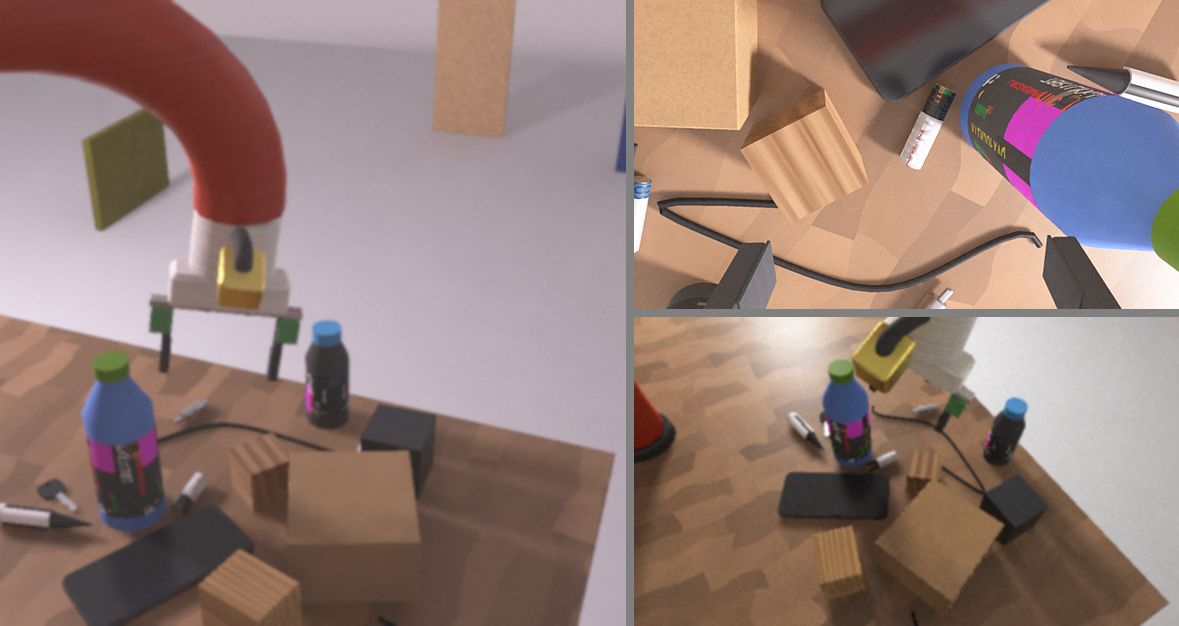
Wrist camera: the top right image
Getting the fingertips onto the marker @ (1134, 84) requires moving 13.7 cm to the right, 2.0 cm up and 14.6 cm forward.
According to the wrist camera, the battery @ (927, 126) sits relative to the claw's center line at 0.1 cm up.
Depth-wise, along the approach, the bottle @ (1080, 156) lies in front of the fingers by 2.9 cm.
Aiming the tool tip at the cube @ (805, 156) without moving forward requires 5.0 cm to the left and 0.0 cm up.
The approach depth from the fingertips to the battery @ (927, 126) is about 12.7 cm.
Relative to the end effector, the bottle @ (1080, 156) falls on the right.
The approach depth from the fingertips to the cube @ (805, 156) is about 8.3 cm.
